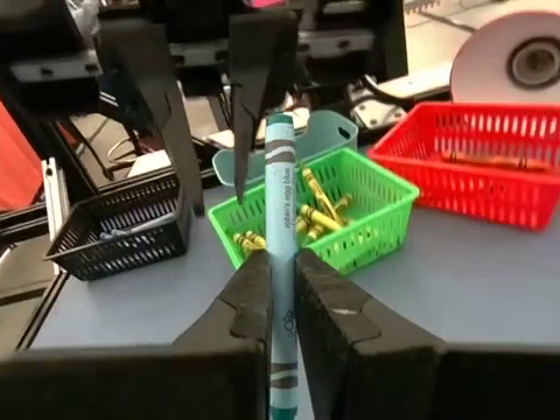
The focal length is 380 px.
**What's the length of the vector from the teal crayon at (x=280, y=198) to the green basket at (x=322, y=222)? Give it in centimeters. Digits only.**
24.8

**Determine whether the green basket at (x=322, y=222) is positioned farther from the camera than the teal crayon at (x=280, y=198).**
Yes

**Distance of the red basket at (x=497, y=158) from the lens? Give it in centimeters. Digits only.**
38.6

**Tell me the distance between the camera and point (x=78, y=272). Give it in centimeters. Digits only.**
39.5

**Of point (x=445, y=109) and point (x=343, y=100), which is a longer way from the camera?**
point (x=343, y=100)

**Find the distance between point (x=168, y=245) and the camera. Give it in centimeters. Digits only.**
39.3

**What is the distance between point (x=251, y=217) and the red basket at (x=497, y=158), measured point to point? Give it in centimeters. Digits only.**
24.5

